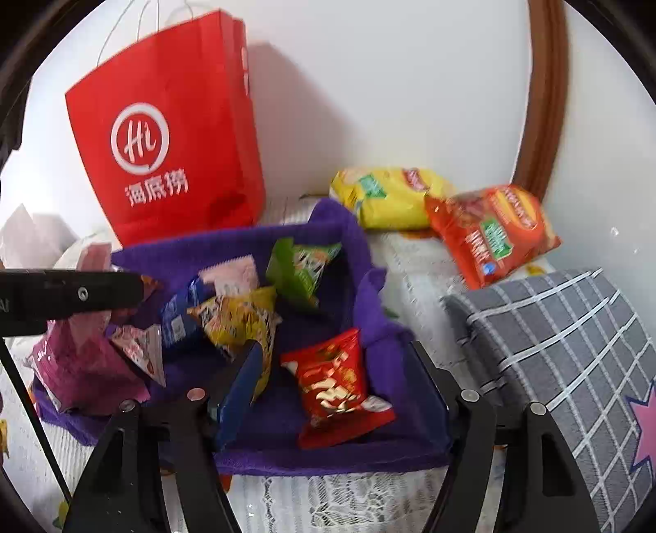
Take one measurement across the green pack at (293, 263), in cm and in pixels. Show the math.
Physical size ≈ 3.9 cm
Edges: (271, 255), (321, 275)
Size in pixels = √((321 − 271)² + (275 − 255)²) = 54 px
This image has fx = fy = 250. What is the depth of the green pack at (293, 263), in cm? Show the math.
Depth = focal length × physical size ÷ size in pixels = 250 × 3.9 ÷ 54 = 18.1 cm
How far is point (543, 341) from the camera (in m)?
0.138
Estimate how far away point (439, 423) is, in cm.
6.8
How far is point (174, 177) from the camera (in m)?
0.224
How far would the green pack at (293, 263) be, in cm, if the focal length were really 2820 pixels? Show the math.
Depth = focal length × physical size ÷ size in pixels = 2820 × 3.9 ÷ 54 = 203.7 cm
